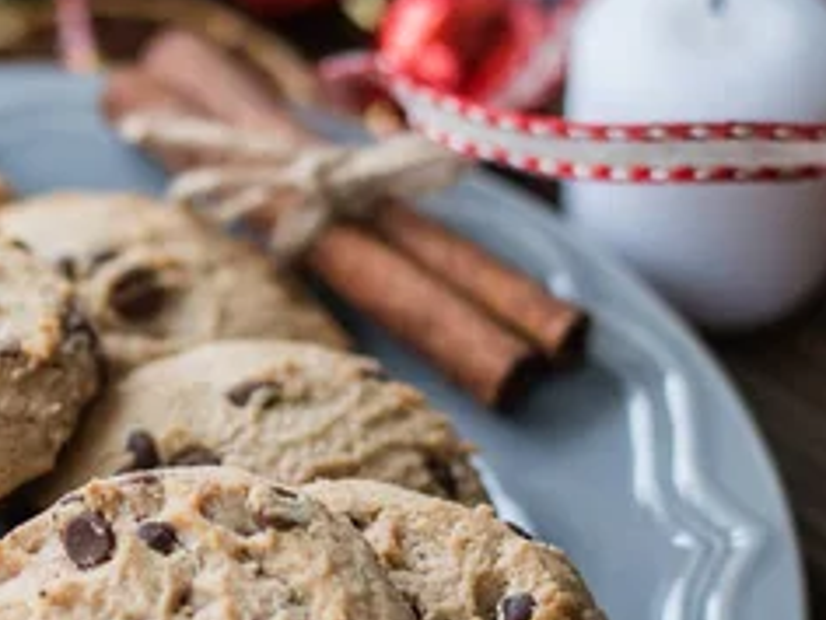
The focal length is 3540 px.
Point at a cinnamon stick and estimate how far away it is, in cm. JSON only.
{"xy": [393, 215], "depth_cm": 55.2}
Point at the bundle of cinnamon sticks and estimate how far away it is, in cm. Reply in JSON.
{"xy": [376, 246], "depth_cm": 54.4}
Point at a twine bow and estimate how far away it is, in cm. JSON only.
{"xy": [292, 176], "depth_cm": 54.1}
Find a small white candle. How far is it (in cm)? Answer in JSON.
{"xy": [719, 82], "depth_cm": 54.5}
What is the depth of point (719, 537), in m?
0.50
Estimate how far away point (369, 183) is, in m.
0.54
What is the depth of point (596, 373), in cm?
52.8
